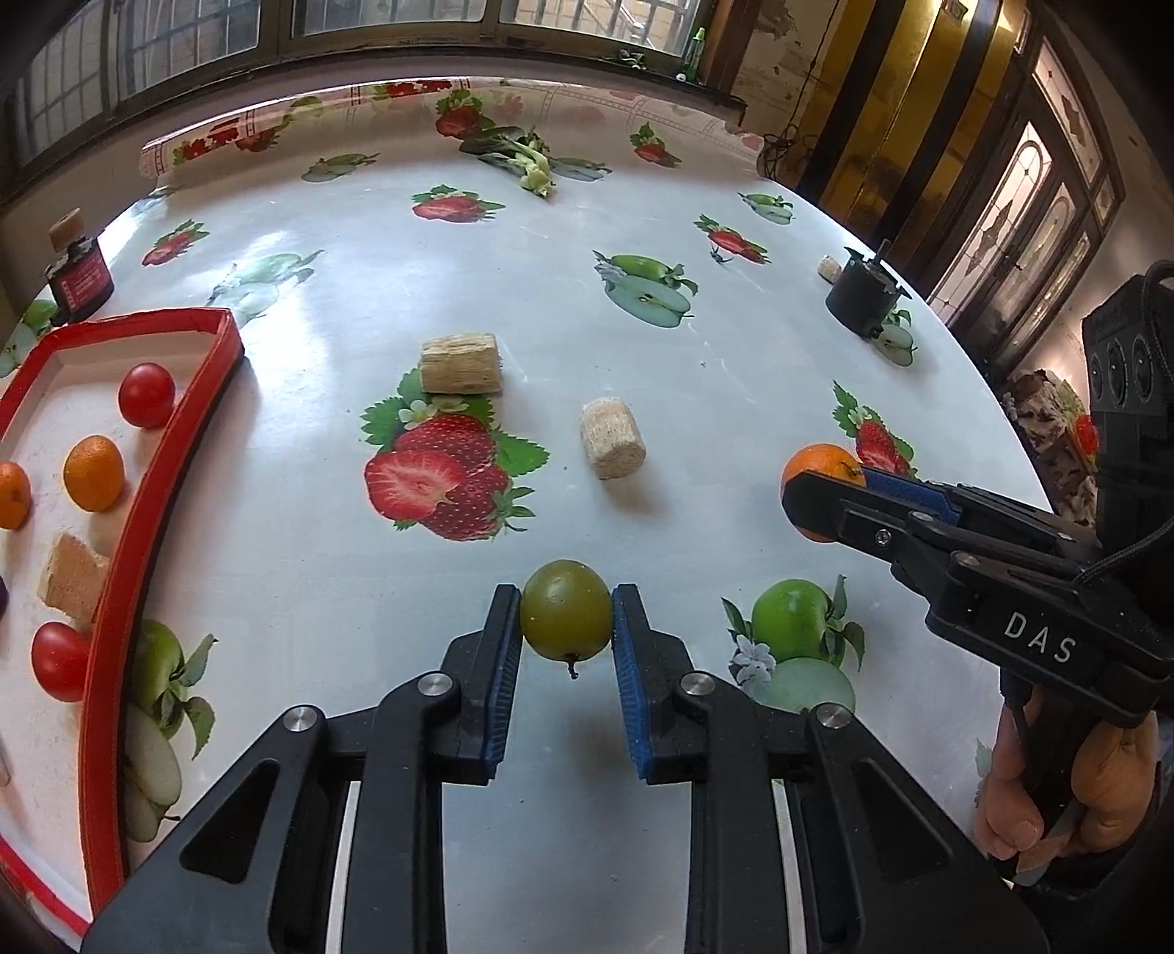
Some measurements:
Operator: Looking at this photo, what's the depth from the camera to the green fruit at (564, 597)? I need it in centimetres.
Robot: The camera is 11.2 cm from the green fruit at (564, 597).
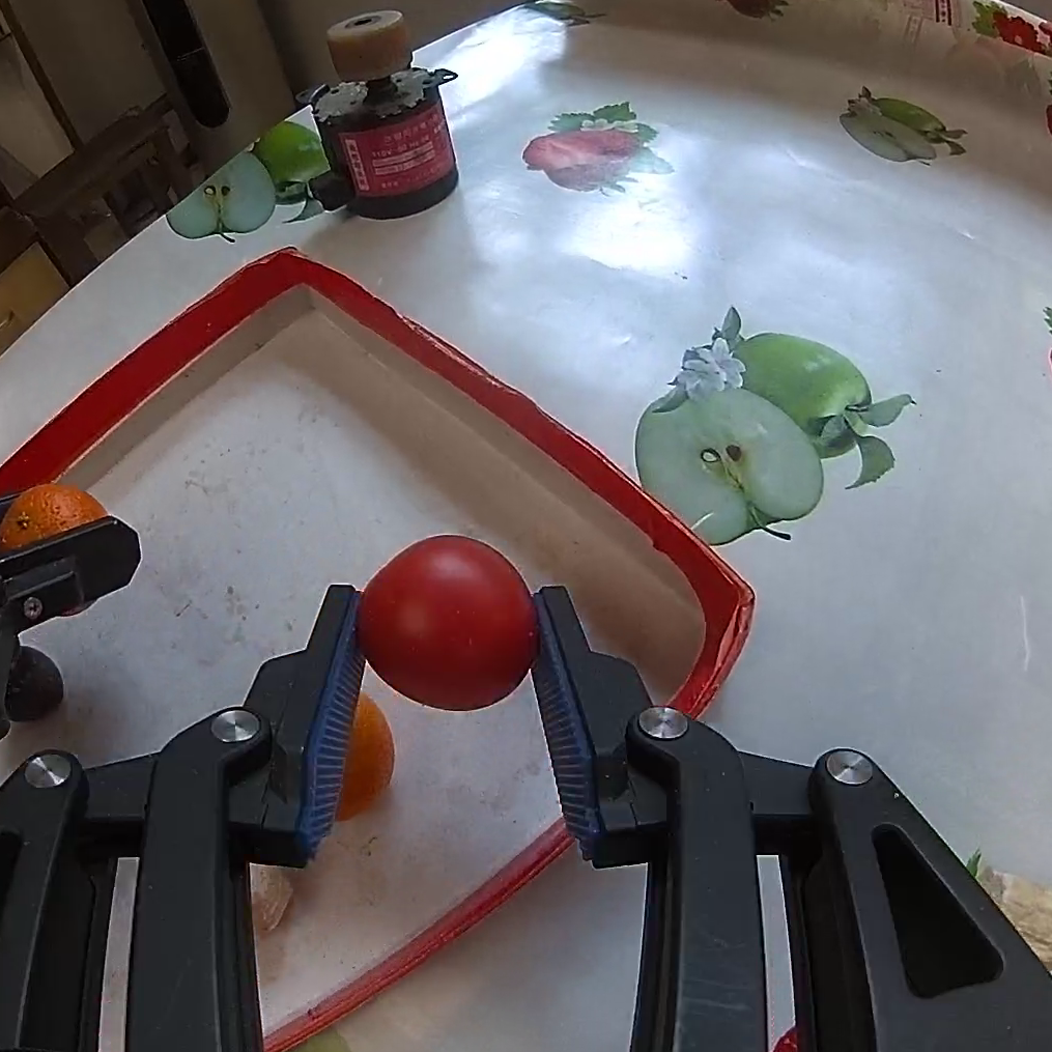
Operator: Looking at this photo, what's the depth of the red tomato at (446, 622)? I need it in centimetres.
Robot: The camera is 10.1 cm from the red tomato at (446, 622).
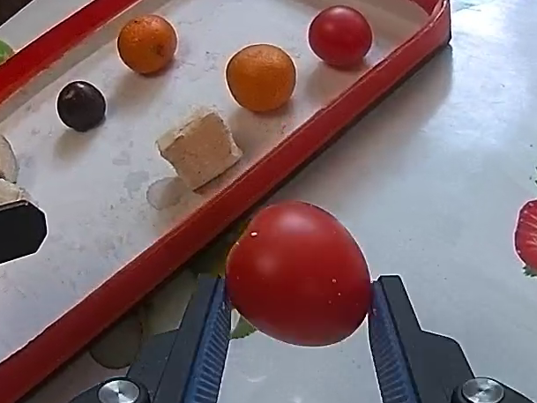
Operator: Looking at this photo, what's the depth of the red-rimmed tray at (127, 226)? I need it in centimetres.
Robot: The camera is 24.6 cm from the red-rimmed tray at (127, 226).
